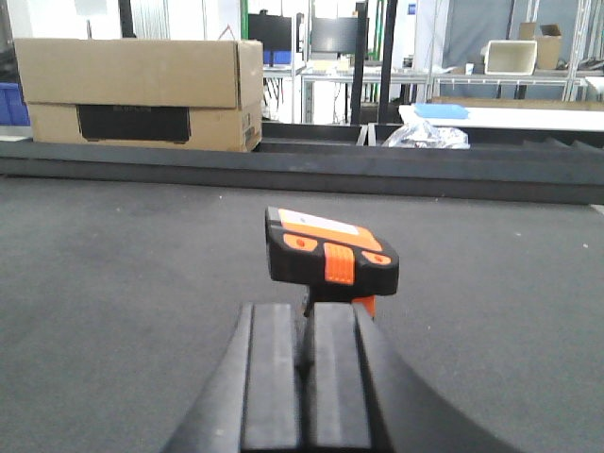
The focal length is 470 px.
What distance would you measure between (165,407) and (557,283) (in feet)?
1.671

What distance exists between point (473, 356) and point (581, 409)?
0.332 feet

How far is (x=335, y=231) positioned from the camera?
0.332m

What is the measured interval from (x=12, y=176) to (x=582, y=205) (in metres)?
1.212

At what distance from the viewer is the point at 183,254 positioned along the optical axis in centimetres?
69.8

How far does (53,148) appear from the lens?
40.22 inches

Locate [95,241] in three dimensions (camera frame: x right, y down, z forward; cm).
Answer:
(-32.4, 4.4, 73.6)

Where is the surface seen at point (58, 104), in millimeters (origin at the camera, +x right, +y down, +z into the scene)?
(-527, -234, 1013)

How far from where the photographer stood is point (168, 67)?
0.961 metres

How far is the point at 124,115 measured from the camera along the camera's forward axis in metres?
1.012

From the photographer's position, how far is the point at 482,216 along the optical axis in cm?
85.2

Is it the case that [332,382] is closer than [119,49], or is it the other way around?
[332,382]

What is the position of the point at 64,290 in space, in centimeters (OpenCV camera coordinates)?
(-30.1, 9.8, 59.6)

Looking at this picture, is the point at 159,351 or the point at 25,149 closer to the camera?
the point at 159,351

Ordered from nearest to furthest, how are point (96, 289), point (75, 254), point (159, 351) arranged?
point (159, 351) < point (96, 289) < point (75, 254)

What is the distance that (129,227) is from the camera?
0.787 metres

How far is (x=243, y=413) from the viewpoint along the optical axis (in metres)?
0.078

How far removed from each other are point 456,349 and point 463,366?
2.6cm

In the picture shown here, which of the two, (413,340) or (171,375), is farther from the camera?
(413,340)

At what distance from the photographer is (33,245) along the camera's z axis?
71.8 cm

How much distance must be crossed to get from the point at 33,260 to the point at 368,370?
708mm

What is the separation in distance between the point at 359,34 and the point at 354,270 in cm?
172.2

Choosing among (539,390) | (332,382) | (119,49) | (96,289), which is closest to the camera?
(332,382)
